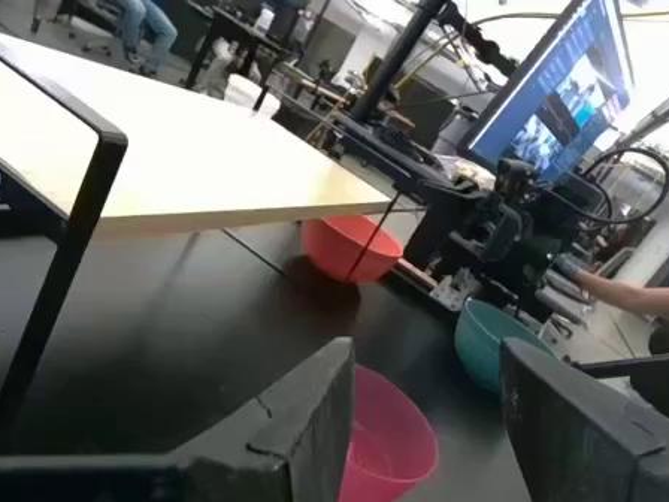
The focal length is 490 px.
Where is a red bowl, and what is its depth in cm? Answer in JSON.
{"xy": [335, 236], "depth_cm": 60.4}
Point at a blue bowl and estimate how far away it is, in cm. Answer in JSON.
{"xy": [477, 330], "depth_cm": 58.3}
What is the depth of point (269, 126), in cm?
51.4
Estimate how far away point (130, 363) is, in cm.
31.8
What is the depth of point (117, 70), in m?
0.37
